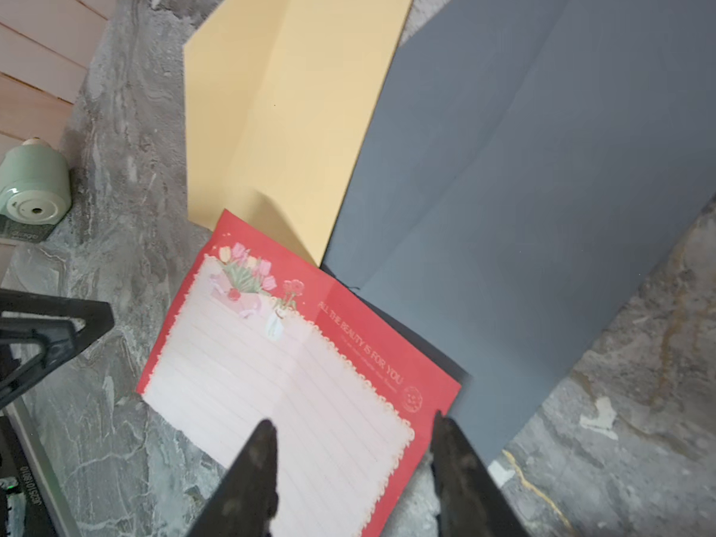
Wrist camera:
Want the envelope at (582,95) closer to the image centre? Push it from which side, left or right?
(A) right
(B) left
A
If the envelope must leave the photo by the nearest side, which way does it travel, right or left?
(A) left
(B) right
B
